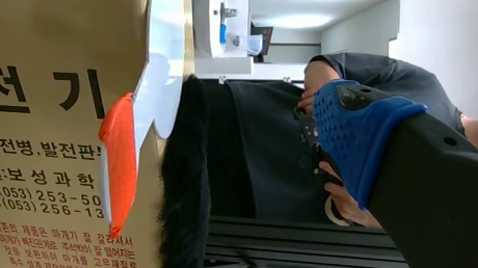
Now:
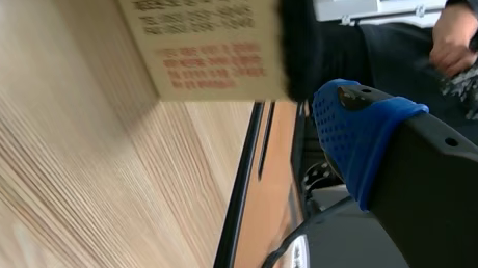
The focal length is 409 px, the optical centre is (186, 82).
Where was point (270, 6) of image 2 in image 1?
[152, 204]
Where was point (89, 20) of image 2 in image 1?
out of view
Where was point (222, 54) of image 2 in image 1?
[82, 241]
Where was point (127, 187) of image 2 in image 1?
out of view
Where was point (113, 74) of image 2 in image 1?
out of view
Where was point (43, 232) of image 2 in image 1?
out of view
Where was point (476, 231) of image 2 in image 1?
on the gripper
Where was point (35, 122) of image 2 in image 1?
out of view
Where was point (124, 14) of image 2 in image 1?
out of view
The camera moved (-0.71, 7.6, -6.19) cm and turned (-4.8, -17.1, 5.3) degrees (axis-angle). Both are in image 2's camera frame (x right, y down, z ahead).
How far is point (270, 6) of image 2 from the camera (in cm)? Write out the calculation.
Same point in image 1: (152, 204)
Lens distortion: small
Without the rotation = (152, 204) rotated by (4.8, 17.1, -5.3) degrees = (285, 167)
Shift in y = 167 - 6 = 161 px
Pixels from centre = 167 - 82 = 85 px
Depth = (focal length * move down - pixels from centre * move ahead) / shift = (409 * 7.6 - 85 * (-6.19)) / 161 = (3108.4 - (-526.15)) / 161 = 3634.55 / 161 = 22.6 cm
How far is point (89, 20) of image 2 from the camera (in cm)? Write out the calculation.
Same point in image 1: out of view, so can't triangulate
Depth ≈ 23.5 cm
